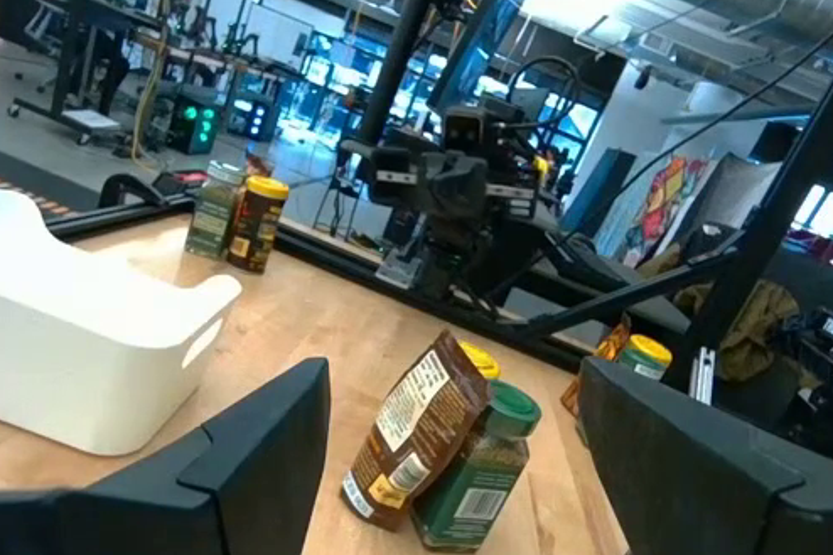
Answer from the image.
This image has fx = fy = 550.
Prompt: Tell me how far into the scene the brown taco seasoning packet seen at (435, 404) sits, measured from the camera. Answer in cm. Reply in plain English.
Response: The depth of the brown taco seasoning packet seen at (435, 404) is 33.1cm.

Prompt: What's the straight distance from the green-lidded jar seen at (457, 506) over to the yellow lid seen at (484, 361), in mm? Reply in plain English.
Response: The segment joining the green-lidded jar seen at (457, 506) and the yellow lid seen at (484, 361) has a length of 91mm.

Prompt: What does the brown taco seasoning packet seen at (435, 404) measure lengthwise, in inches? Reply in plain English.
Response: The estimated length of the brown taco seasoning packet seen at (435, 404) is 4.7in.

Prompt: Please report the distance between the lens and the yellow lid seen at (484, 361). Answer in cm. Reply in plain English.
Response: Along the camera's viewing axis, the yellow lid seen at (484, 361) is 35.7cm out.

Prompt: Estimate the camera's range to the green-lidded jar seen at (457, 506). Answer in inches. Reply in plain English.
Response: The green-lidded jar seen at (457, 506) appears at a camera distance of 13.2in.

